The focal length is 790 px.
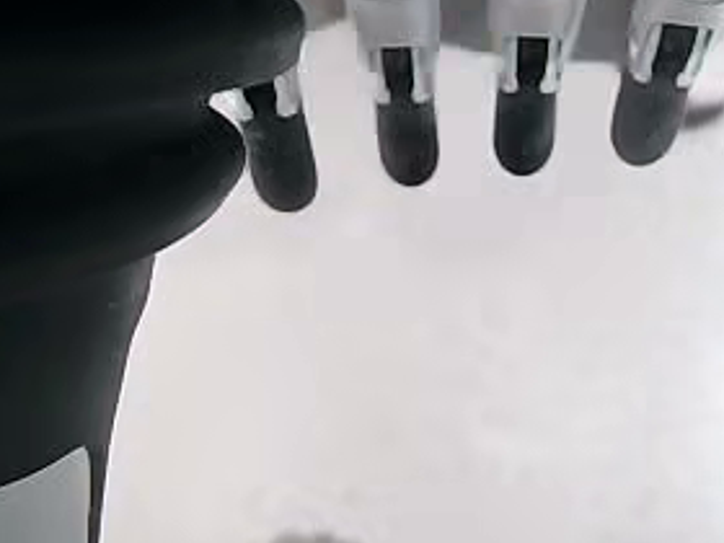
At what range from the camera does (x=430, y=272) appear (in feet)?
2.391

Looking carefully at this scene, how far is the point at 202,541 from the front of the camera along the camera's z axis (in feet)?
2.354

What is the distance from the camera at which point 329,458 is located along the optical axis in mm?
698

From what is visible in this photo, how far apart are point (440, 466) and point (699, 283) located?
26.5 cm

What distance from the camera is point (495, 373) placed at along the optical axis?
2.180 ft

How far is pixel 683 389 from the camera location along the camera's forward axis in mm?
594

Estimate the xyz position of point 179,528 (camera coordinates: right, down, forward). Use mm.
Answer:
(-161, 234, 732)

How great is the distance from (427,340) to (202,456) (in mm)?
235

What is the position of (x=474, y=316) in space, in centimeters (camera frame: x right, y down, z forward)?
(10.0, 4.3, 69.3)

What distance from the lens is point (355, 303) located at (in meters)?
0.748

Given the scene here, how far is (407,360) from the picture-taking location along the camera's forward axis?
70.4 cm

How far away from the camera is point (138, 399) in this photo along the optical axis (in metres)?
0.802

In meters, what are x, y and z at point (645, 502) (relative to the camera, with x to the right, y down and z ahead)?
(0.215, 0.179, 0.575)

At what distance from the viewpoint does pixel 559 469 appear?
0.611 m
